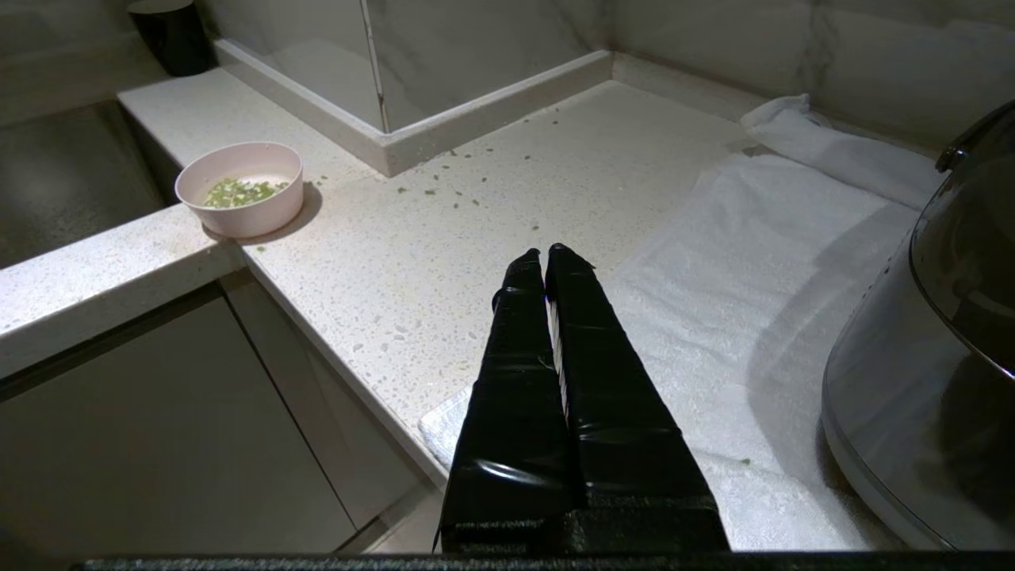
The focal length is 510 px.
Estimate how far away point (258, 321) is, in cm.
59.8
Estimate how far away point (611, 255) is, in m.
0.48
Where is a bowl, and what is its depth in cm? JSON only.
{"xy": [258, 161], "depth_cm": 55.2}
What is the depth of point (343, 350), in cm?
40.5
